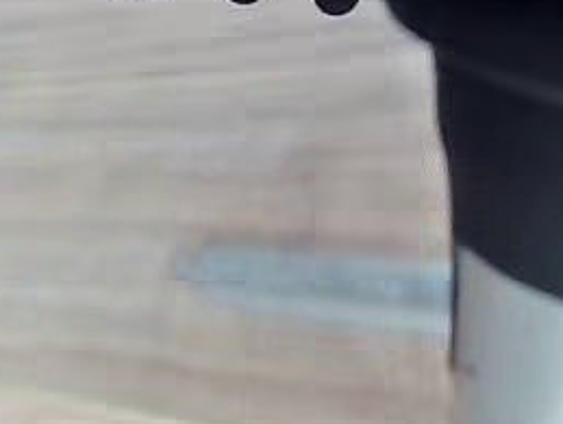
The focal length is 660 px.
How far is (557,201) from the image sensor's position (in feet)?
0.171

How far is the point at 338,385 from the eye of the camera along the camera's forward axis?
0.176 meters

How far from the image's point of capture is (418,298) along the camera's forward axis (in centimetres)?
17.2

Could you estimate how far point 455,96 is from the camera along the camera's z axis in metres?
0.058

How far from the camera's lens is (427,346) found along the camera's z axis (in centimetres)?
17.0

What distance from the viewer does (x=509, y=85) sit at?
5.0 centimetres

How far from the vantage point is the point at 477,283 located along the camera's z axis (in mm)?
63
